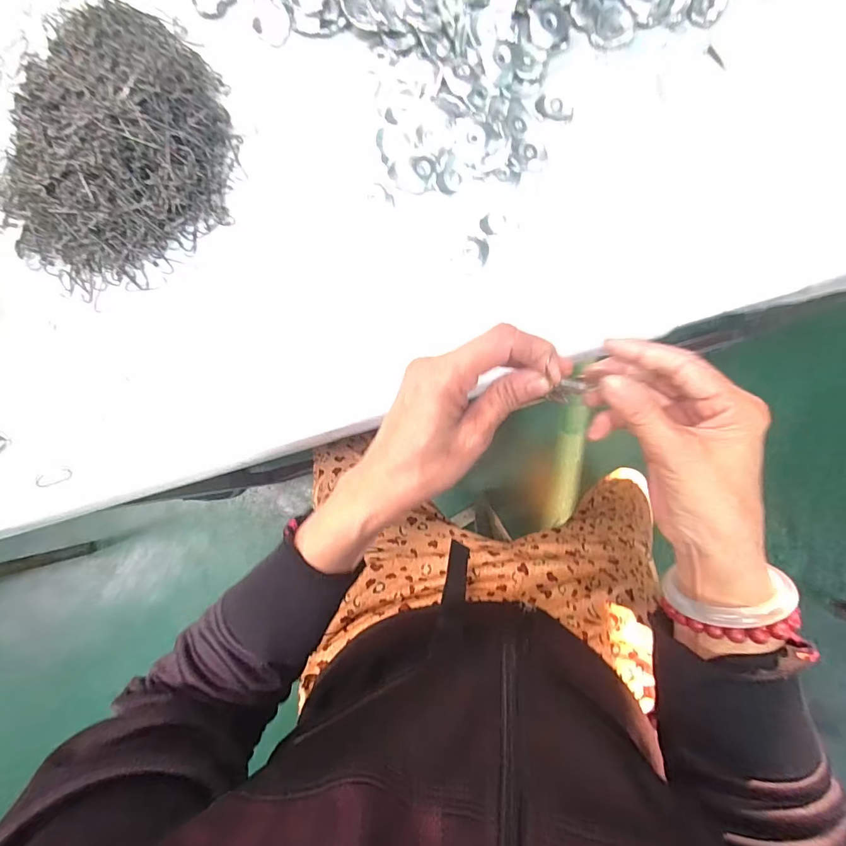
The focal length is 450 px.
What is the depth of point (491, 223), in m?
0.403
